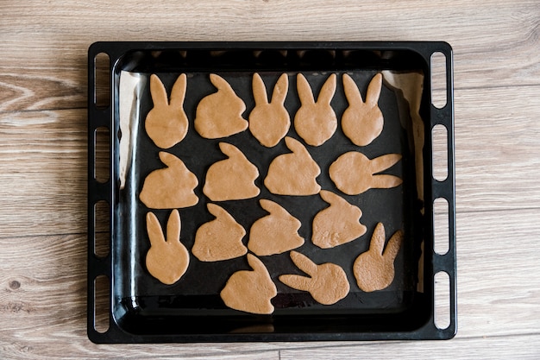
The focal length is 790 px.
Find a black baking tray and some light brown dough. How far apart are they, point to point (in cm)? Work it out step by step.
Black baking tray: at (206, 280), depth: about 99.0 cm
Light brown dough: at (166, 250), depth: about 98.5 cm
Difference in the image plane: about 6.2 cm
Depth difference = 99.0 - 98.5 = 0.5 cm
Distance = sqrt(difference in the image plane^2 + depth difference^2) = sqrt(6.2^2 + 0.5^2) = 6.2 cm
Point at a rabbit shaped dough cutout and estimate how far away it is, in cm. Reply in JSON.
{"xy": [166, 113], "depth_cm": 99.3}
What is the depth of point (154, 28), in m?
1.005
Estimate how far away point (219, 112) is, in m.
0.995
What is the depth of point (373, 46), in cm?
96.9
